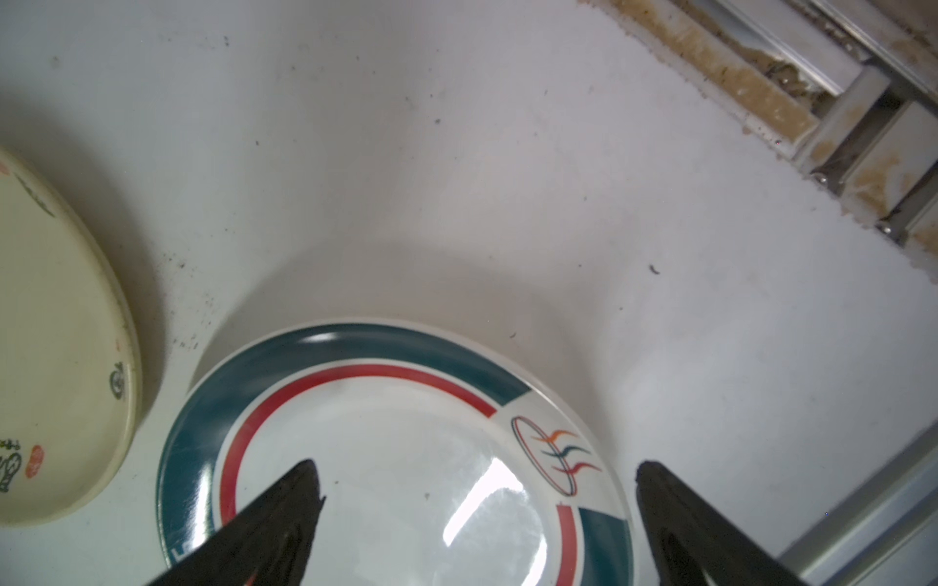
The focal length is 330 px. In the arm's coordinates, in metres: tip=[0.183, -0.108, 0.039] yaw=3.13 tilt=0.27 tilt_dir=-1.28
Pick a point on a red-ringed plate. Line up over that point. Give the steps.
Red-ringed plate: pixel (406, 431)
Going straight down, the gripper lands at: (476, 419)
Offset right in the image ≈ -0.027 m
Offset up in the image ≈ -0.007 m
Image right, in the arm's axes = (cos(yaw), sin(yaw)) = (cos(3.13), sin(3.13)) = (-1.000, 0.012)
Image up, in the arm's axes = (-sin(yaw), cos(yaw)) = (-0.012, -1.000)
Move = offset right × image right + offset up × image up = -0.027 × (-1.000, 0.012) + (-0.007) × (-0.012, -1.000) = (0.027, 0.007) m
Goal = tip + move = (0.183, -0.108) + (0.027, 0.007) = (0.210, -0.101) m
Distance to move = √(0.027² + 0.007²) = 0.028 m
Lined up before moving (within 0.02 m)? 0.028 ≥ 0.02, so no
